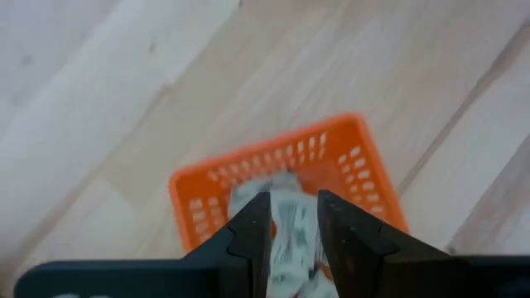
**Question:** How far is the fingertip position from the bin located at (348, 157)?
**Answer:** Estimated at 76 millimetres.

